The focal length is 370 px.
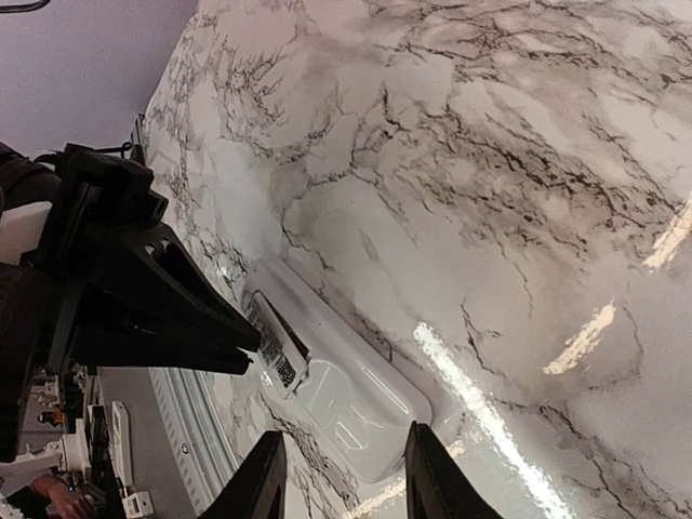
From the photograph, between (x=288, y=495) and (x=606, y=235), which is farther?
(x=288, y=495)

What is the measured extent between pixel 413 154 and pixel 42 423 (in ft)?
12.77

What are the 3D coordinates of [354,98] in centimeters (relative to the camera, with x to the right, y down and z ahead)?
(0.9, -8.5, 19.0)

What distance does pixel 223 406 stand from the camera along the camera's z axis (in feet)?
0.84

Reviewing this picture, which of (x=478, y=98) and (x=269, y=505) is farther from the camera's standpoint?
(x=478, y=98)

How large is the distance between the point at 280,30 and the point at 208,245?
0.19 meters

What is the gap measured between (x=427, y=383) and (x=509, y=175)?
8.7 cm

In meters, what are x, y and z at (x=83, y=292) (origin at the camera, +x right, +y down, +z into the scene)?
(-0.097, 0.014, 0.120)

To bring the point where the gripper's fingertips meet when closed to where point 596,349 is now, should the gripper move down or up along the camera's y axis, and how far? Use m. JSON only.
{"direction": "up", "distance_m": 0.021}

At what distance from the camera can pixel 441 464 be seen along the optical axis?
7.2cm

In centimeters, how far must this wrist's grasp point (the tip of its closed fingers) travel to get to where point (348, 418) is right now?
5.0

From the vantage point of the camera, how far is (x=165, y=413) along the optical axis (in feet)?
1.12

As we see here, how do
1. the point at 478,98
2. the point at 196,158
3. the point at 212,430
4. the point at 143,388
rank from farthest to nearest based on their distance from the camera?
the point at 143,388 > the point at 196,158 > the point at 212,430 > the point at 478,98

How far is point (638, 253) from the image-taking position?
9.1 cm

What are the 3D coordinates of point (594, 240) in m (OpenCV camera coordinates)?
(0.084, -0.005, 0.102)

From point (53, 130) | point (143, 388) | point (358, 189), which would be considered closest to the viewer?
point (358, 189)

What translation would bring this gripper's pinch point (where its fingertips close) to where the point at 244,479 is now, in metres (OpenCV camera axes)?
(-0.022, -0.004, -0.026)

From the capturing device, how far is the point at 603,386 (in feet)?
0.31

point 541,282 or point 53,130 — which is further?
point 53,130

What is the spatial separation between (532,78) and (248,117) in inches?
8.56

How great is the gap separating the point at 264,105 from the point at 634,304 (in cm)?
25.8

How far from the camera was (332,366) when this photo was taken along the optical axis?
152 mm

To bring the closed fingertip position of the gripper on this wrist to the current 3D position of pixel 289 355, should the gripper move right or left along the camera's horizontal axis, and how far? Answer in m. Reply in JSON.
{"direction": "left", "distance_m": 0.024}

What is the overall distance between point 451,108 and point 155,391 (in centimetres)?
40.5

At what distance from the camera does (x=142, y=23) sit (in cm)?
49.9

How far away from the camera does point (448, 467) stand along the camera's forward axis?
0.230 feet

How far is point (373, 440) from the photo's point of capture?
0.436 feet
